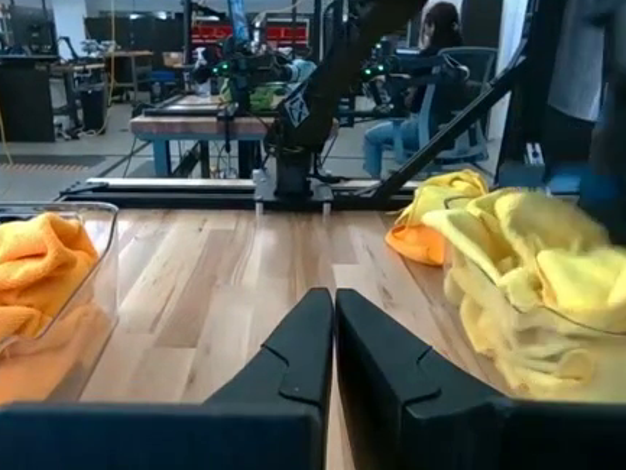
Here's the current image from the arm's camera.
Prompt: Which one's further back, point 242,233 or point 138,28? Answer in a sentence.
Response: That would be point 138,28.

Prompt: Is point 87,103 set back farther from the camera than point 419,297?
Response: Yes.

Prompt: Checking: how far is point 419,297 from point 138,28 in centimetres? Tell me briefly.
Response: roughly 443.1 cm

Prompt: What's the range from the camera to point 64,318 in centimetres? Tell me briefly.
Response: 32.8 cm.

Prompt: Quick one: depth of point 29,291 in centimetres? Answer in a sentence.
Response: It's roughly 32.8 cm from the lens.

Prompt: Camera distance of point 130,10 in centimetres? Tell me briefly.
Response: 403.2 cm or so.

